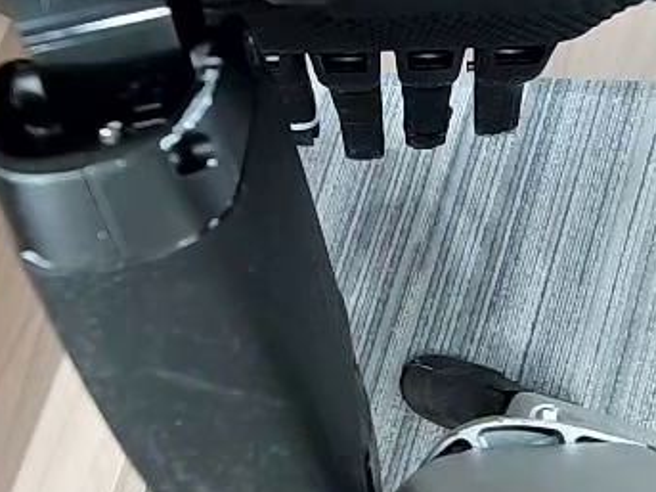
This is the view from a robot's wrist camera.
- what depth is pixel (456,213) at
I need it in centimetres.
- 58.3 centimetres.
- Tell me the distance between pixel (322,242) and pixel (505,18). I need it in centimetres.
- 4.0 centimetres.
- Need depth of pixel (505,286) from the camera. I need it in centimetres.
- 56.3 centimetres.
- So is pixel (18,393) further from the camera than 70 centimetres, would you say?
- No.
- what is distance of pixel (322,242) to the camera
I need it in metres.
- 0.085 metres.
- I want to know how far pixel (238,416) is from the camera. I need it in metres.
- 0.075 metres.
